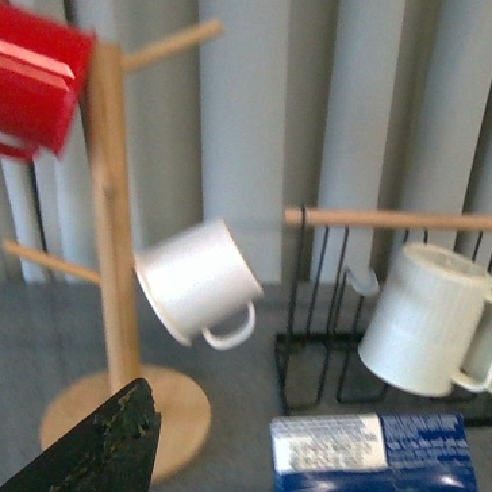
Is the cup at 198,281 positioned to the left or right of the gripper in this frame?
left
What forward advance puts the fingertips level with the cup at 198,281? A rough figure will do. Write numbers in words.
two hundred thirty-four millimetres
